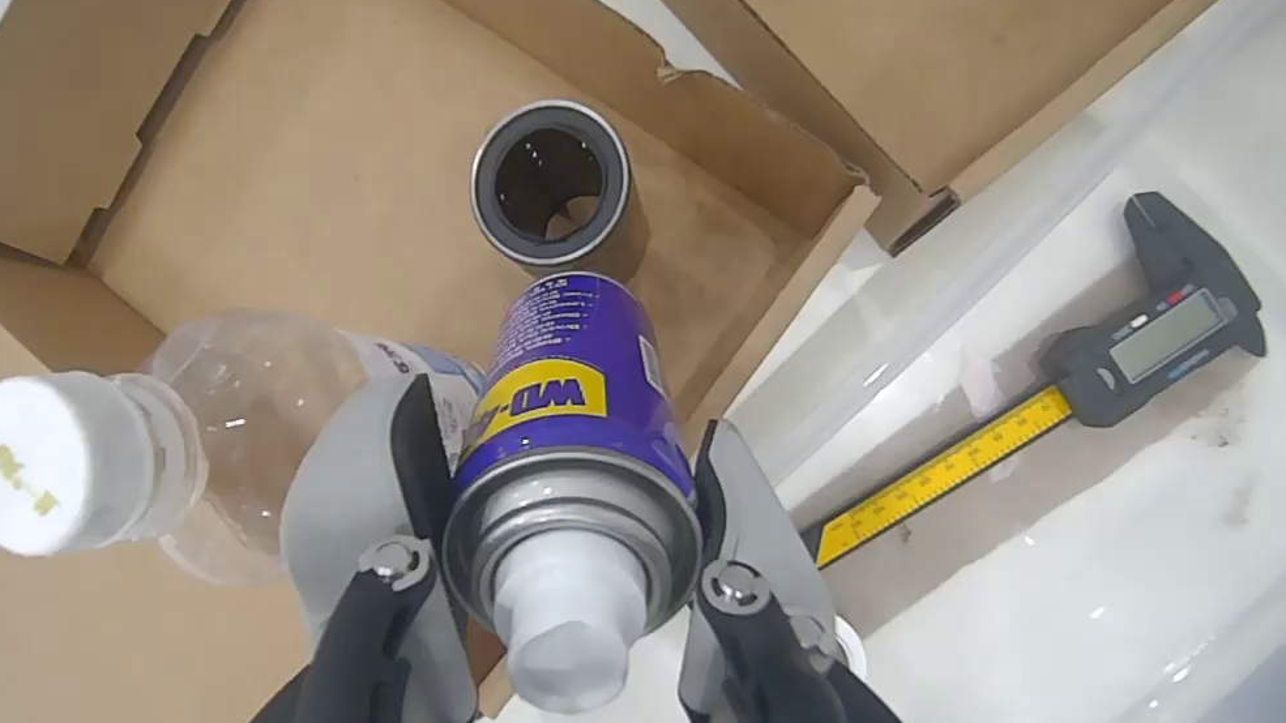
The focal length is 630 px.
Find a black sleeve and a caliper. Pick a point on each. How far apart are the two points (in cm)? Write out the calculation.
Black sleeve: pixel (554, 180), depth ≈ 23.3 cm
Caliper: pixel (1129, 339), depth ≈ 20.9 cm
Offset across the image ≈ 21.1 cm
Depth offset = 23.3 - 20.9 = 2.4 cm
Straight-line distance = √(offset across the image² + depth offset²) = √(21.1² + 2.4²) = 21.2 cm
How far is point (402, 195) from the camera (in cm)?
27.4
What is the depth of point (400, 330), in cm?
27.7
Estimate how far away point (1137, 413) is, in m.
0.224
